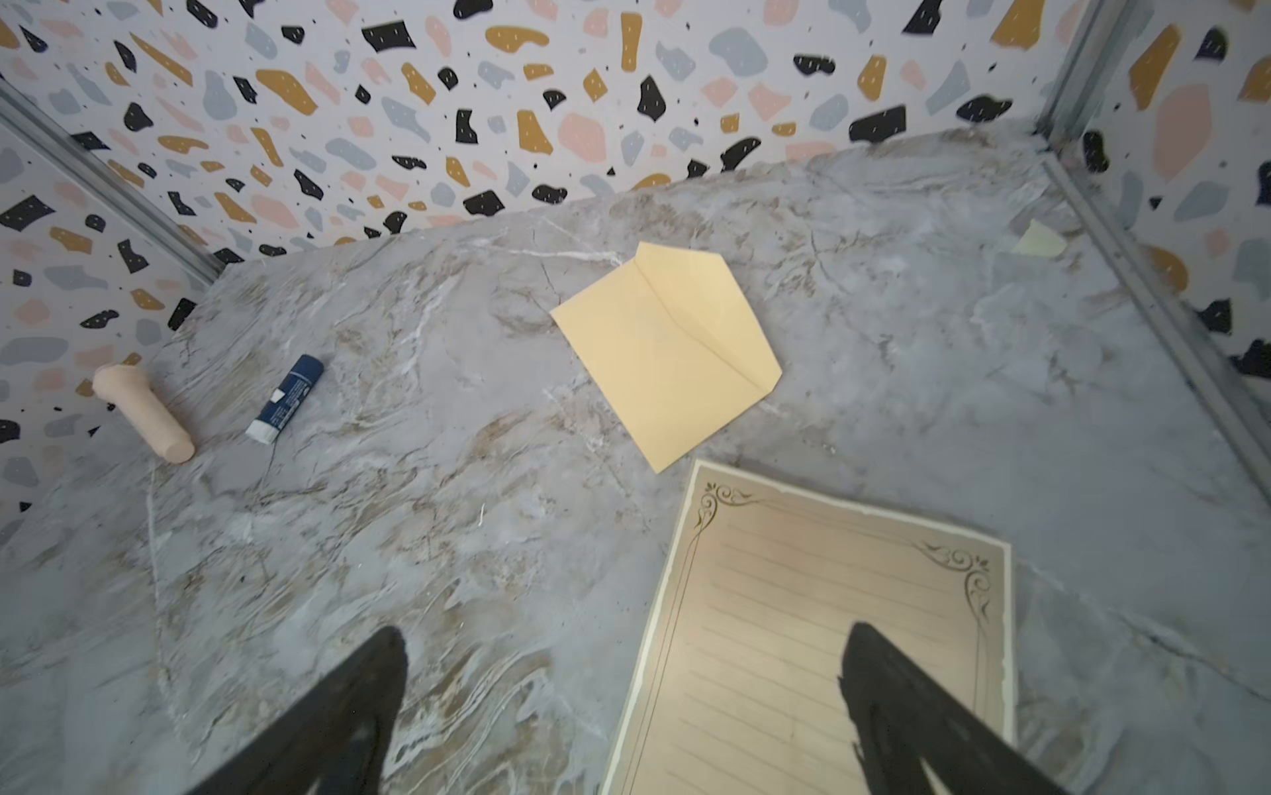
Suppose a leash fixed at the camera lets a toy go as far as the envelope at most. Could the toy get to the letter?

yes

If you set aside whichever of the envelope and the letter is farther from the camera, is the letter what remains?

yes

